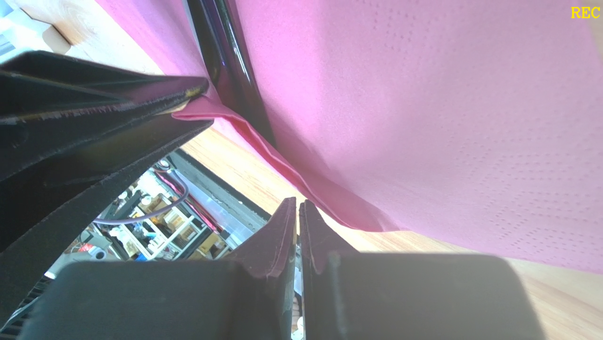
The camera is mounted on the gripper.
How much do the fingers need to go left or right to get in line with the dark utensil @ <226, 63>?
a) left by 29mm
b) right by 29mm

a

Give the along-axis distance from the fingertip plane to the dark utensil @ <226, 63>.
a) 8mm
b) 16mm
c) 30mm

c

